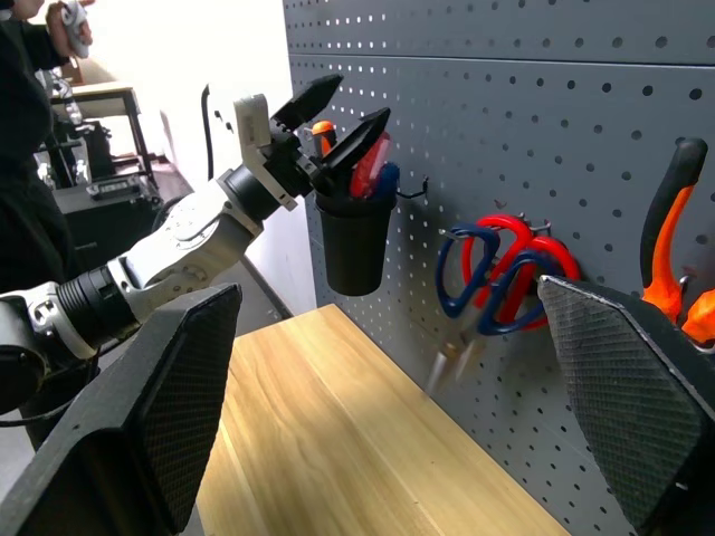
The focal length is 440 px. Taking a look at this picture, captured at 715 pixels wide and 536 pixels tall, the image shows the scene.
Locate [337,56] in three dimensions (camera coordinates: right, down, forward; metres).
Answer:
(-0.014, -0.245, 0.512)

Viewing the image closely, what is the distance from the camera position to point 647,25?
0.224 metres

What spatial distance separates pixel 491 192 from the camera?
0.361m

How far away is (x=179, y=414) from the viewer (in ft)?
0.228

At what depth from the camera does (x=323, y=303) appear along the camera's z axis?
2.773ft

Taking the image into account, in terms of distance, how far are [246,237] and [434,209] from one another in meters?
0.193

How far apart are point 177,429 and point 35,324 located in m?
0.314

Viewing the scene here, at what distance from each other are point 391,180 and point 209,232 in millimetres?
168

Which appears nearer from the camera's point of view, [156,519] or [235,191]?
[156,519]

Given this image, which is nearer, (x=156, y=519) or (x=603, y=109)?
(x=156, y=519)

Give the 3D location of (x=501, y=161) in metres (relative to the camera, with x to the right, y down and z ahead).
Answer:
(0.117, -0.081, 0.340)

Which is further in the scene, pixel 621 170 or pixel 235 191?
pixel 235 191

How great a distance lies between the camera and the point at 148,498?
0.215 ft

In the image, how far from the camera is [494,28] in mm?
307

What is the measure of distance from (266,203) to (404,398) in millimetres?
335

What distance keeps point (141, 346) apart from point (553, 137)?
0.971ft

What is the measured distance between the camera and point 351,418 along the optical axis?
53.6cm

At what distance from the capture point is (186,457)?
7.4 centimetres

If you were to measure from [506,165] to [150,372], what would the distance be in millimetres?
325

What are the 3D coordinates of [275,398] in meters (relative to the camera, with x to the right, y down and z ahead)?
(-0.097, 0.173, 0.576)

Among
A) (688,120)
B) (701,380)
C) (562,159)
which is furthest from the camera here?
(562,159)

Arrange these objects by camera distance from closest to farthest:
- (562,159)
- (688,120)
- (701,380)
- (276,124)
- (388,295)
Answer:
(701,380) < (688,120) < (562,159) < (276,124) < (388,295)

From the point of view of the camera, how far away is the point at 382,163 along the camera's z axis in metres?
0.383
